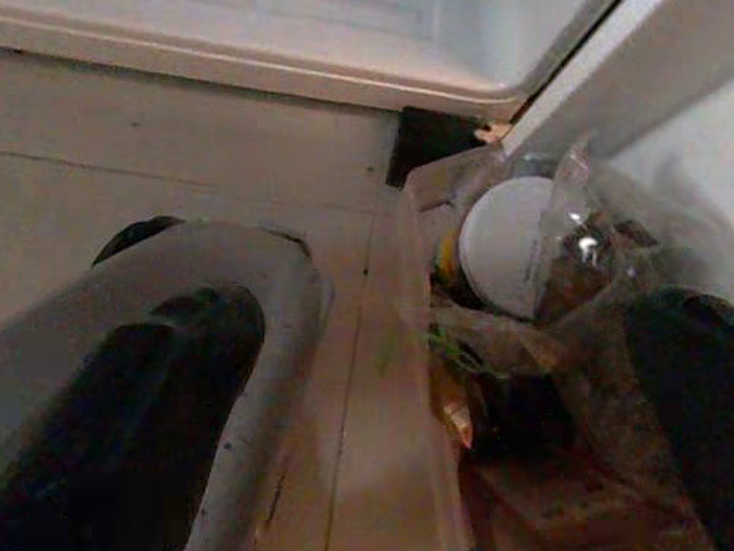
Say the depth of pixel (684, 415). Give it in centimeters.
8.4
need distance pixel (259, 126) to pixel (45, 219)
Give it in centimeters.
18.3
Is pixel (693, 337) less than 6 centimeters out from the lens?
No.
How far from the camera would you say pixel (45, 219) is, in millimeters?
479
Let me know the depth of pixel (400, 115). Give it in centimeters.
46.6
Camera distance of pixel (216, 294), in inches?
3.8
